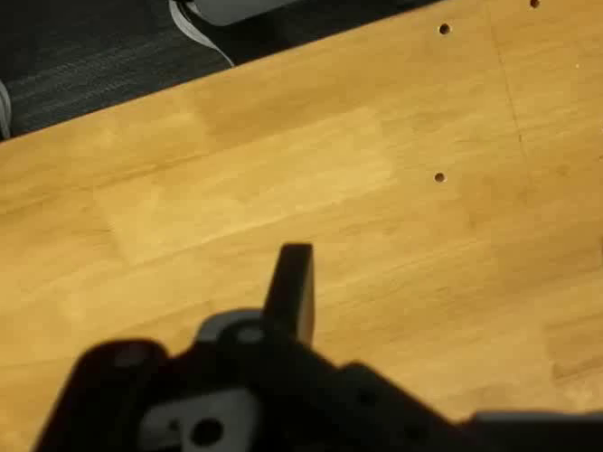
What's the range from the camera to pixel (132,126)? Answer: Around 61.9 cm.
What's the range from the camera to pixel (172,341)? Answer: Around 68.0 cm.
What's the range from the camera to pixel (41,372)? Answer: Around 70.4 cm.
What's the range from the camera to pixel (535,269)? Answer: Around 62.1 cm.
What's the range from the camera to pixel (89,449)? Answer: Around 9.1 cm.
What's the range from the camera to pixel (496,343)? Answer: Around 64.9 cm.
